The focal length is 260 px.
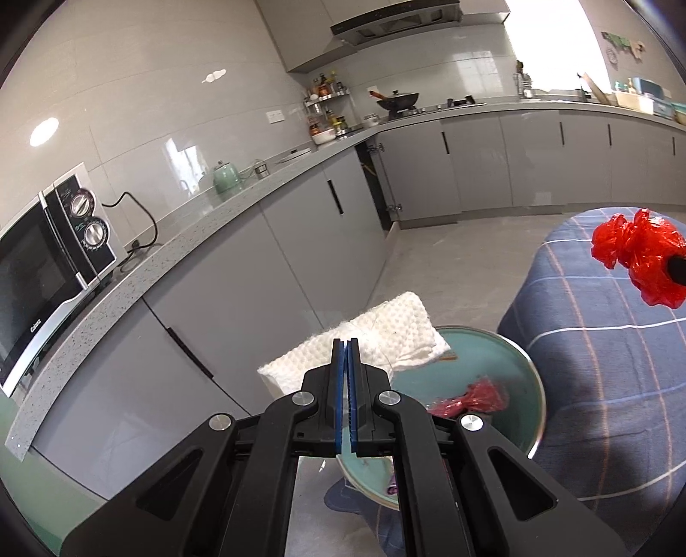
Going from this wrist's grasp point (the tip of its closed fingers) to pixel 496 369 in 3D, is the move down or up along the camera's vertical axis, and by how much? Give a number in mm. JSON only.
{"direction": "down", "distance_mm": 76}

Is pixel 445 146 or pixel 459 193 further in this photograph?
pixel 459 193

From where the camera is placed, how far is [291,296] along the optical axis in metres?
0.780

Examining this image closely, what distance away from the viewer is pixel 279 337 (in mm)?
721

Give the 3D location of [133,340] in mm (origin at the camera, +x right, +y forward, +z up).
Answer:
(-379, 357, -107)

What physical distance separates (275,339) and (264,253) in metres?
0.238

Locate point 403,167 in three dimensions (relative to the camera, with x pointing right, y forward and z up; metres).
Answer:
(0.404, 1.642, 0.770)

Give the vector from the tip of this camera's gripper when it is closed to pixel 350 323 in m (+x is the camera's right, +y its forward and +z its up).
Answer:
(0.004, 0.017, 0.011)

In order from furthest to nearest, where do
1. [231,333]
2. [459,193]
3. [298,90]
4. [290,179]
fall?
[298,90] → [459,193] → [290,179] → [231,333]

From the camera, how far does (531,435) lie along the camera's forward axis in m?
0.172

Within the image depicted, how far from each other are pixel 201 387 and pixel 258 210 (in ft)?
1.528

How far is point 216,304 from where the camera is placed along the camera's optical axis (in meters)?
0.540

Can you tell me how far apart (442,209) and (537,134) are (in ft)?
2.941

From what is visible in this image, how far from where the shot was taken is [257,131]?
1.398 metres

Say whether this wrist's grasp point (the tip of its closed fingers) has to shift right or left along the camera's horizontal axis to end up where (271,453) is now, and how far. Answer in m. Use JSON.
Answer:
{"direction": "left", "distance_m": 0.018}

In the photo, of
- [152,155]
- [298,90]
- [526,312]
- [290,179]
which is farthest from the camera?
[298,90]

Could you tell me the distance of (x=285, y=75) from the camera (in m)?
1.609

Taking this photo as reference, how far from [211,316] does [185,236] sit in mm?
182

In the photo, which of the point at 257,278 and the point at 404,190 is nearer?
the point at 257,278

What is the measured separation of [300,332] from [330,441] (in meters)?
0.764

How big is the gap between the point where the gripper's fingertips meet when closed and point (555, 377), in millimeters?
217

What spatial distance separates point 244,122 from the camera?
51.19 inches

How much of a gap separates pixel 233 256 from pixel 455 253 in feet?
4.189

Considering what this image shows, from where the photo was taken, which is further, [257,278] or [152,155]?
[152,155]

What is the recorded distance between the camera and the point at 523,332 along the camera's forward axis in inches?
10.28

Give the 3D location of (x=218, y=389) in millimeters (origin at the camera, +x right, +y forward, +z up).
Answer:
(-283, 520, -245)

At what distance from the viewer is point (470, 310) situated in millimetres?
1083
